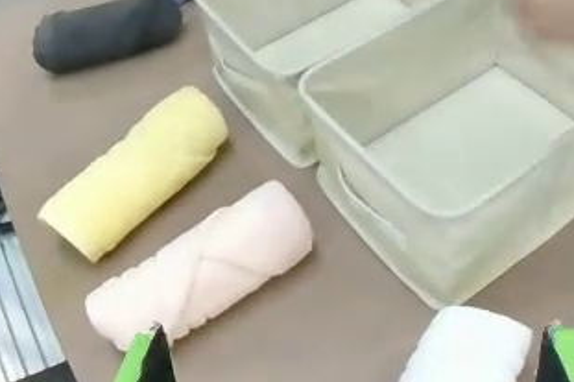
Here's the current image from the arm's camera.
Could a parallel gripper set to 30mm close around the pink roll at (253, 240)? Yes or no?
No

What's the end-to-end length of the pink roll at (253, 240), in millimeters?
215

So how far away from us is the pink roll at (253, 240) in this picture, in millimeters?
602

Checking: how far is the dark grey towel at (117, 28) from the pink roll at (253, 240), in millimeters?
417

